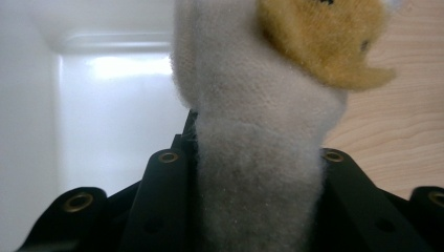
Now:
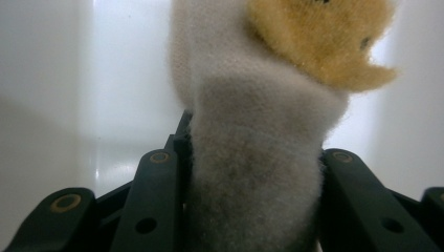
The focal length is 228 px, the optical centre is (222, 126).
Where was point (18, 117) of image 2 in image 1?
[26, 175]
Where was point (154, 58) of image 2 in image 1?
[95, 132]
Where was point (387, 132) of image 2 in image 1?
hidden
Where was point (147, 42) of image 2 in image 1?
[90, 125]
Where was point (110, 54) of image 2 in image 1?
[71, 134]
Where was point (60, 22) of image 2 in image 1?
[45, 125]
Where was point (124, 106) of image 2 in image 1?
[81, 160]
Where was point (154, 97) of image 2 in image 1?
[97, 152]
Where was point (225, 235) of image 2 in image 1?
moved
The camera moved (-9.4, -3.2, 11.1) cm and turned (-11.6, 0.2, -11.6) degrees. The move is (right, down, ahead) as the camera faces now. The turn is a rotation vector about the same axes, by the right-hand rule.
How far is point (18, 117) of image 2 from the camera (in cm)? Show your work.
Match in image 1: (26, 175)
Lens distortion: small
With the camera's turn undone = (26, 175) rotated by (11.6, -0.2, 11.6) degrees = (24, 88)
Shift in y = 88 − 117 = -29 px
Pixels from centre = 88 − 126 = -38 px
Depth = (focal length × move down − pixels from centre × move ahead) / shift = (228 × (-3.2) − (-38) × 11.1) / (-29) = (-729.6 − (-421.8)) / (-29) = -307.8 / (-29) = 10.6 cm
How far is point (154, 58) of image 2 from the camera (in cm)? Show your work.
Match in image 1: (95, 132)
Lens distortion: small
With the camera's turn undone = (95, 132) rotated by (11.6, -0.2, 11.6) degrees = (97, 59)
Shift in x = 97 − 154 = -57 px
Pixels from centre = 97 − 222 = -125 px
Depth = (focal length × move right − pixels from centre × move ahead) / shift = (228 × (-9.4) − (-125) × 11.1) / (-57) = (-2143.2 − (-1387.5)) / (-57) = -755.7 / (-57) = 13.3 cm
